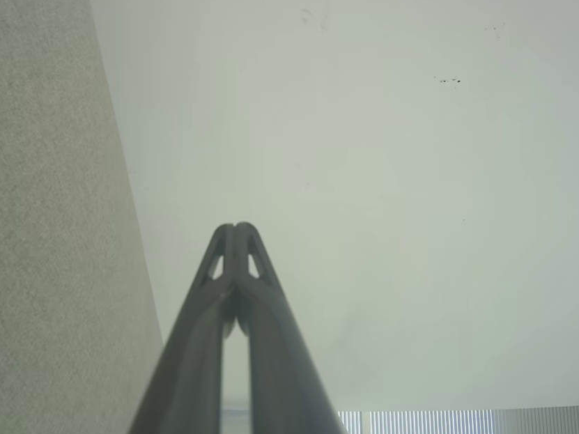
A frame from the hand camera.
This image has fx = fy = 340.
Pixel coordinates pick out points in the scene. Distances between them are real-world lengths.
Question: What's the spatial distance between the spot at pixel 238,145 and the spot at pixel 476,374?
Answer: 98.8 centimetres

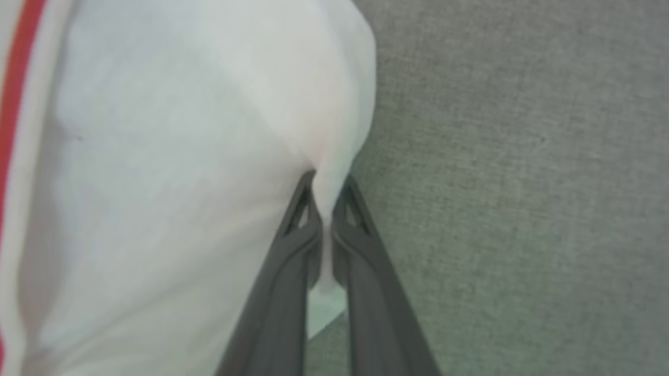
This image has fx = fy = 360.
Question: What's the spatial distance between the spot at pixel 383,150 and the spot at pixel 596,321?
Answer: 8.6 centimetres

